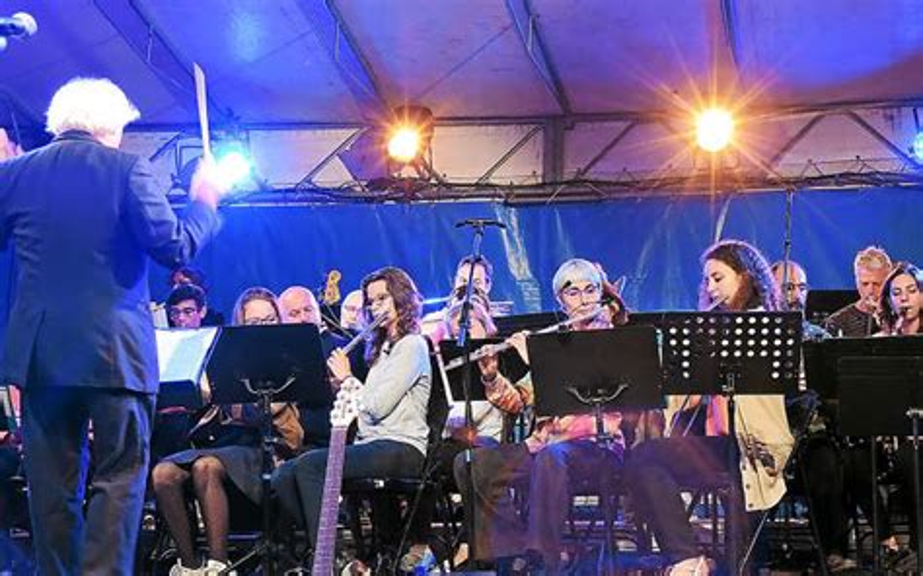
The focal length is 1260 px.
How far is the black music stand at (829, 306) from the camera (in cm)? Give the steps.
Edges: (806, 298), (857, 298)
Actual span: about 30.8 cm
Span in pixels = 857 - 806 = 51 px
Depth = focal length * actual span / span in pixels = 1260 * 30.8 / 51 = 760.9 cm
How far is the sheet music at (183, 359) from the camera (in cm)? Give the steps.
Edges: (155, 331), (218, 331)
Actual span: about 25.9 cm
Span in pixels = 218 - 155 = 63 px
Depth = focal length * actual span / span in pixels = 1260 * 25.9 / 63 = 518.0 cm
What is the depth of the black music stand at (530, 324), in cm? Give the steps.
Edges: (496, 328), (564, 315)
Actual span: about 35.6 cm
Span in pixels = sqrt((564 - 496)^2 + (328 - 315)^2) = 69 px
Depth = focal length * actual span / span in pixels = 1260 * 35.6 / 69 = 650.1 cm
